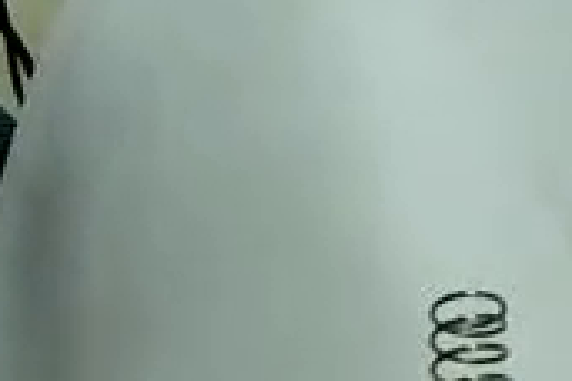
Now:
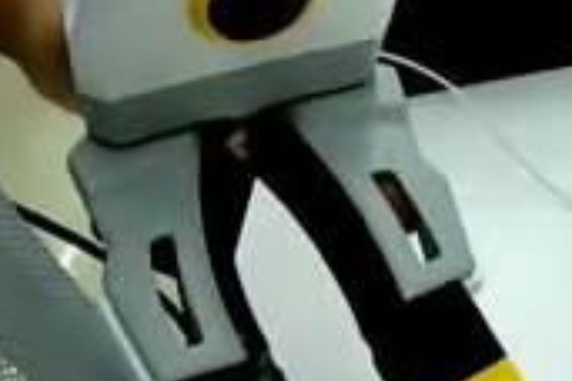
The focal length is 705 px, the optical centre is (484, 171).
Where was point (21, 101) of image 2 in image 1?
out of view
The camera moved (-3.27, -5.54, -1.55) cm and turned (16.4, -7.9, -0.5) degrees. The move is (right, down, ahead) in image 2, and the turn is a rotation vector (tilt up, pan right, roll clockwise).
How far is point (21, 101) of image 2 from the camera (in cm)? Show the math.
Same point in image 1: out of view, so can't triangulate
Depth ≈ 217.7 cm
